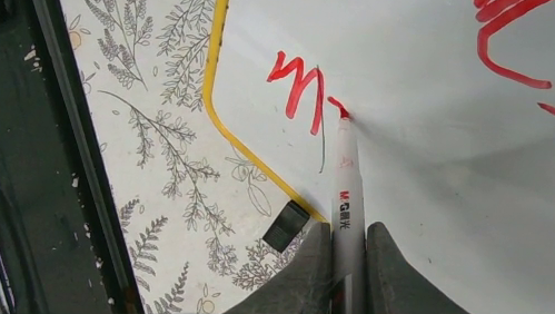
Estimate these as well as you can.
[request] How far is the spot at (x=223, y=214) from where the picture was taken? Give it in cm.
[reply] Around 28.0 centimetres
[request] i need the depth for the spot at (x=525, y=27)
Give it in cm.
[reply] Around 12.2 centimetres
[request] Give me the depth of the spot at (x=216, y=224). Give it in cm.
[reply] Around 28.0 centimetres
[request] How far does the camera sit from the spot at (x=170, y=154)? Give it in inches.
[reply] Around 11.4 inches
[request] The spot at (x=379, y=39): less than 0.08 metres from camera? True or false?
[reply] False
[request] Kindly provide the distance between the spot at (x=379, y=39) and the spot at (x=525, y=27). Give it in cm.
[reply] Around 4.9 centimetres
